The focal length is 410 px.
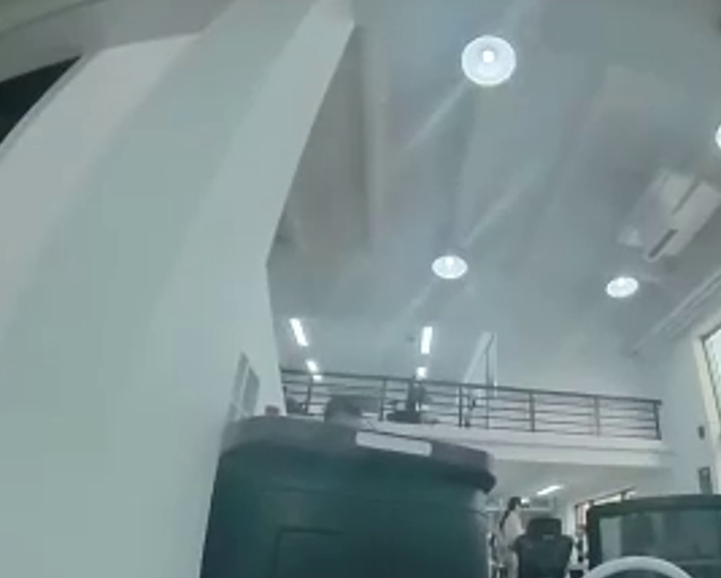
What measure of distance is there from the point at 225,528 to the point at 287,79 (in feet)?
2.58

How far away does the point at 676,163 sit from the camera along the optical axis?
15.284ft

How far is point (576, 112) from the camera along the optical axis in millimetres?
4671

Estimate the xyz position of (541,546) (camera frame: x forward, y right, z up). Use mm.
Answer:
(2544, 1399, -1993)

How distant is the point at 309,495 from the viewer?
1.889 ft

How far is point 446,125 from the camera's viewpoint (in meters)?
5.62

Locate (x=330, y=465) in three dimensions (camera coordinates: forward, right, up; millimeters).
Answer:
(597, -53, -272)

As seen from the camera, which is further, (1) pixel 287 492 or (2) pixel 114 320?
(1) pixel 287 492

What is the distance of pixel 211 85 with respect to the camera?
68.2 cm

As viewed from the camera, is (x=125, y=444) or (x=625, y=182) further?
(x=625, y=182)

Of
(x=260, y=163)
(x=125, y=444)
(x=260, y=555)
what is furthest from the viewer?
(x=260, y=163)

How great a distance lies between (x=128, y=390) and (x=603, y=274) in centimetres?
762.7

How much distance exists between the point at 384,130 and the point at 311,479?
5.95m

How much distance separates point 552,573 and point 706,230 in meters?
5.87

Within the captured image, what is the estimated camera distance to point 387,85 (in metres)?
5.40

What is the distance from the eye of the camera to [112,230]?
49.8 centimetres

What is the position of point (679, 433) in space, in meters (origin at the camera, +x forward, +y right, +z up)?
(5.524, 5.619, -2.308)

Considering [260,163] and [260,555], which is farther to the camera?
[260,163]

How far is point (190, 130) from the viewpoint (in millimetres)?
604

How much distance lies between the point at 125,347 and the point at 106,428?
85 millimetres

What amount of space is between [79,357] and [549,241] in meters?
6.98

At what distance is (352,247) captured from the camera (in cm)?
758.9

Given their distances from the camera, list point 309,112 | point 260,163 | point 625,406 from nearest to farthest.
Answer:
point 260,163, point 309,112, point 625,406
